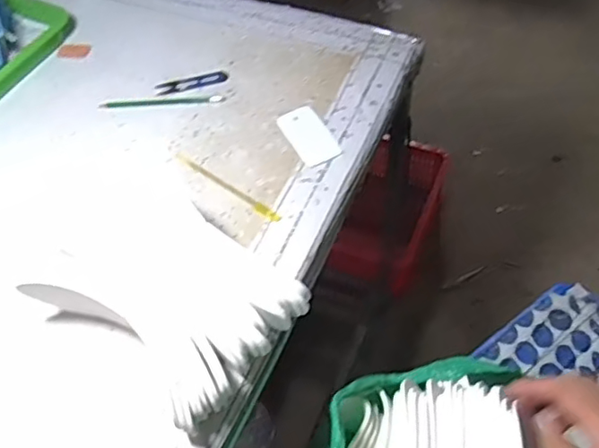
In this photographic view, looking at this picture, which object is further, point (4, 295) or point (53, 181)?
point (53, 181)

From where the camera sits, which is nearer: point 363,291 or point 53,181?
point 53,181

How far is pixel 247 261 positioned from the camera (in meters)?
0.613

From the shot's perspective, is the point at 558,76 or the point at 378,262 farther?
the point at 558,76

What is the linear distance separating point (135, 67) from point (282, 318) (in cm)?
53.6

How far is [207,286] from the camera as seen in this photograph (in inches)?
23.39

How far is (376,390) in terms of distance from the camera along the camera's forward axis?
2.081ft

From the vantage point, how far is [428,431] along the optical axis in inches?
22.26

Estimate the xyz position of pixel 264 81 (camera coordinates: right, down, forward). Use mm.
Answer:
(-52, -209, 855)

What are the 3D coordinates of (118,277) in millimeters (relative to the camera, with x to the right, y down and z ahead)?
(-184, 54, 591)

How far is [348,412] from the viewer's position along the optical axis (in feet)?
2.049

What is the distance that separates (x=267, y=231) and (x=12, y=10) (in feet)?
2.042

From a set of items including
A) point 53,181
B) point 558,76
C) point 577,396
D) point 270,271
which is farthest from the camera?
point 558,76

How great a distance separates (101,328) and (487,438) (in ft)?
1.357

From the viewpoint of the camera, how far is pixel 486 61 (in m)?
2.194

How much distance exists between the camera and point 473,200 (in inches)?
65.26

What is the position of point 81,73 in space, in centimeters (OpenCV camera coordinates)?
(-34.0, -23.4, 91.0)

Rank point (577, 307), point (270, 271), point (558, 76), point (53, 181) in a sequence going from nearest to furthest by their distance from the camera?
point (270, 271) < point (53, 181) < point (577, 307) < point (558, 76)

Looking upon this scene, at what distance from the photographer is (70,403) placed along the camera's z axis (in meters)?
0.598

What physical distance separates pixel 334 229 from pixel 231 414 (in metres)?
0.252

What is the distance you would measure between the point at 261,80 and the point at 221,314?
1.341 feet

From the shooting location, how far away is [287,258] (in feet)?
2.223

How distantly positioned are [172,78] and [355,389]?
55.2 centimetres
